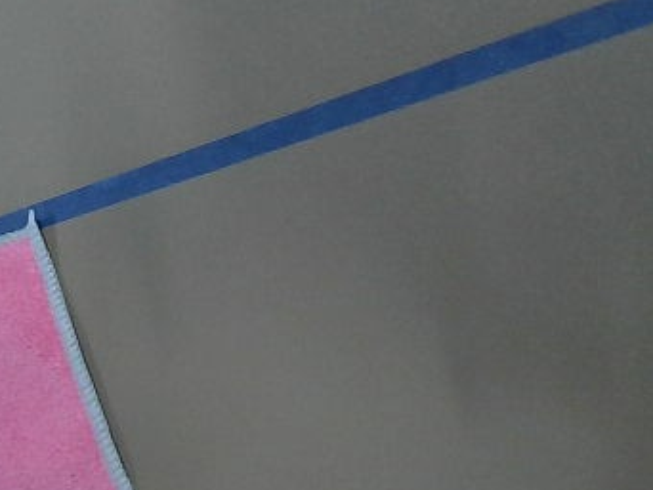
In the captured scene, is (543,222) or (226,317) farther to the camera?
(226,317)

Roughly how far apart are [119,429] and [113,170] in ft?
0.317

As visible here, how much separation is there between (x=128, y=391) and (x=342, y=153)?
118mm

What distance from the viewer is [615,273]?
26.3 centimetres

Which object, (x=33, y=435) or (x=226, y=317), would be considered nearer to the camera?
(x=226, y=317)

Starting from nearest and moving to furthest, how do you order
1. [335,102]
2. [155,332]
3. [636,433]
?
[636,433] < [335,102] < [155,332]

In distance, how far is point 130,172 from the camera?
0.318m

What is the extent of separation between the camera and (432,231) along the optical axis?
281 mm

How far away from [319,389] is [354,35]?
0.117m

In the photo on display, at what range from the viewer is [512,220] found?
27.3 centimetres

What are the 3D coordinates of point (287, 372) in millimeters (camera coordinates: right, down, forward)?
(-13, 43, 297)

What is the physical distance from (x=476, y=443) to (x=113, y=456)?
0.133m

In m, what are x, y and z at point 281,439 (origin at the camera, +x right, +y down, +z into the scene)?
(-0.015, 0.066, 0.298)

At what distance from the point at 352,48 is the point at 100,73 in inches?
3.85

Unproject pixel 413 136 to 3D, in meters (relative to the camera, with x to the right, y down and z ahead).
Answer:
(0.027, -0.034, 0.283)

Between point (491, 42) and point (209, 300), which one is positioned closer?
point (491, 42)

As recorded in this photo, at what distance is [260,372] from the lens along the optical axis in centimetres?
30.1

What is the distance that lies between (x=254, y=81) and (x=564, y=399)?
5.61 inches

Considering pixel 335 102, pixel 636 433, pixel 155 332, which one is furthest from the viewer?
pixel 155 332

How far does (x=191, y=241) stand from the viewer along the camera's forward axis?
31.0cm

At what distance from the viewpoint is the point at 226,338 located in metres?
0.305

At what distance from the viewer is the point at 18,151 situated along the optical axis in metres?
0.335

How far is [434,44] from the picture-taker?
28.1cm
